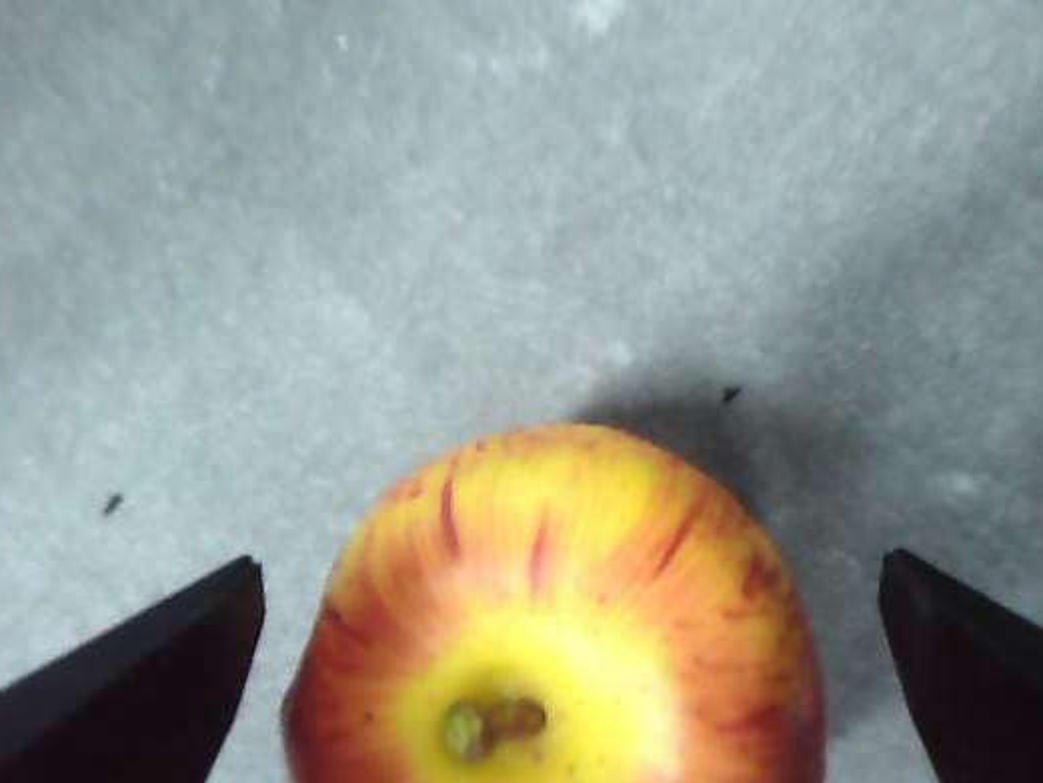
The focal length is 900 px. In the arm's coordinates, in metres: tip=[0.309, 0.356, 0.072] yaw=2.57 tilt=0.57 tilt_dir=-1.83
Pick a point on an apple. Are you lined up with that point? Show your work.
Apple: pixel (559, 653)
Where the gripper would land: (579, 582)
Gap right in the picture: about 0.002 m
Gap up in the picture: about -0.006 m
Picture right, in the arm's axes = (cos(yaw), sin(yaw)) = (cos(2.57), sin(2.57)) = (-0.841, 0.541)
Picture up, in the arm's axes = (-sin(yaw), cos(yaw)) = (-0.541, -0.841)
Move = gap right * picture right + gap up * picture up = 0.002 * (-0.841, 0.541) + (-0.006) * (-0.541, -0.841) = (0.002, 0.006) m
Target = tip + move = (0.309, 0.356) + (0.002, 0.006) = (0.311, 0.362) m
Length of the move = sqrt(0.002^2 + 0.006^2) = 0.006 m
Lined up (within 0.02 m)? 0.006 < 0.02, so yes
